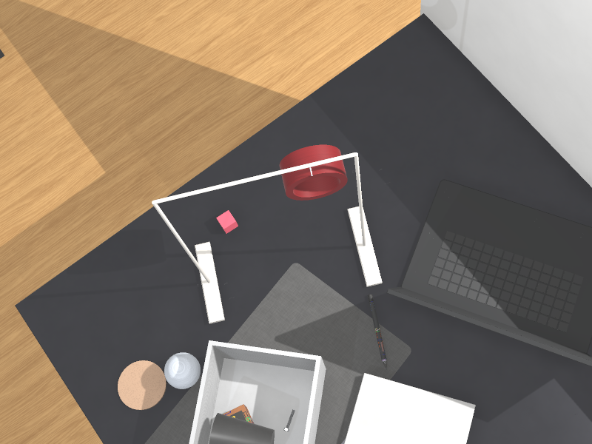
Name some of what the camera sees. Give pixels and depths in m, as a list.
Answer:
- ball (182, 371): 1.632 m
- coaster (141, 385): 1.694 m

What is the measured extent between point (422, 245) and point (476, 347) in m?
0.216

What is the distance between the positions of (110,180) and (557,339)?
1.451 meters

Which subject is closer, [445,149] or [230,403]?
[230,403]

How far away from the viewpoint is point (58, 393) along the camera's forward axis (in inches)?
95.53

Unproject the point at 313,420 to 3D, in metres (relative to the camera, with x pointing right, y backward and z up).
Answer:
(0.030, -1.559, -0.342)

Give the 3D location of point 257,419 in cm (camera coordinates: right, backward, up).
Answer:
(-7.1, -165.2, -36.0)

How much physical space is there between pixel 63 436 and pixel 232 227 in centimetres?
96.0

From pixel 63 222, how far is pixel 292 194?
4.408ft

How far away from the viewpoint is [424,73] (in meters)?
1.856

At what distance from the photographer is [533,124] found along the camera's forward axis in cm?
178.4

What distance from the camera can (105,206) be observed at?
259.7 cm

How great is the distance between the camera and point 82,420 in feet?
7.858

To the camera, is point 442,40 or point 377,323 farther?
point 442,40

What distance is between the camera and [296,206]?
1.787 meters

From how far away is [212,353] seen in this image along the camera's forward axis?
1.597 metres

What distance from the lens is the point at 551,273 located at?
1.678 meters

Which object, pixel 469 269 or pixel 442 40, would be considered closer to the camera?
pixel 469 269
